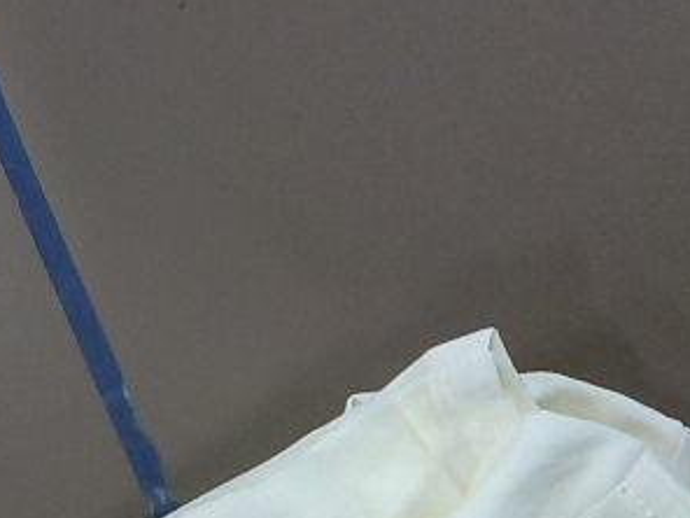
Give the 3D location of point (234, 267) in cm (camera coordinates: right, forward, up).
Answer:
(-3.2, 31.5, -0.2)

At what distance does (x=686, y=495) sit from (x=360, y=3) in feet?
0.501

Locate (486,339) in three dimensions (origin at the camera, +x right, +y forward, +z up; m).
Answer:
(0.035, 0.266, -0.020)

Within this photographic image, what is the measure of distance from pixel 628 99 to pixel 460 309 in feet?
0.231

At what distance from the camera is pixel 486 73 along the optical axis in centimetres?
28.1

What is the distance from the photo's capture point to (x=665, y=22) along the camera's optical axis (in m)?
0.262

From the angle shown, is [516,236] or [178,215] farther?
[178,215]

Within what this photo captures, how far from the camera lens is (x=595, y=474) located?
0.251 meters

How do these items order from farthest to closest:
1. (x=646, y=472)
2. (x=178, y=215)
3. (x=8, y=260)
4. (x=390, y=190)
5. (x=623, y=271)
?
(x=8, y=260), (x=178, y=215), (x=390, y=190), (x=623, y=271), (x=646, y=472)

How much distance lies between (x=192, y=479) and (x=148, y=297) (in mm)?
54

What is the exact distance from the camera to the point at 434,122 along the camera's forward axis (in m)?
0.288

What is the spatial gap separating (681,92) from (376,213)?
8.8 centimetres

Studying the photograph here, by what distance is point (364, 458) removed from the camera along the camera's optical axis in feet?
0.929

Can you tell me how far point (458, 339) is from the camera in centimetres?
28.8

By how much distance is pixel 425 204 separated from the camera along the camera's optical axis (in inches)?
11.41

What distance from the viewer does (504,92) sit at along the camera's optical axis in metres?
0.279

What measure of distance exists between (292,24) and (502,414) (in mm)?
123

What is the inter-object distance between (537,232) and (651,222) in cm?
2.9

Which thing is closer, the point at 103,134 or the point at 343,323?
the point at 343,323

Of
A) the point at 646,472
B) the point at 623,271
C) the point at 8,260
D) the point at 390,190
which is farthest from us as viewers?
the point at 8,260

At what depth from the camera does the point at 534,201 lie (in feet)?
0.911

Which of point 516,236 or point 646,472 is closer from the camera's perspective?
point 646,472

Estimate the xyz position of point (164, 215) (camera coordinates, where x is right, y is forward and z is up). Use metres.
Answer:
(-0.053, 0.323, 0.013)
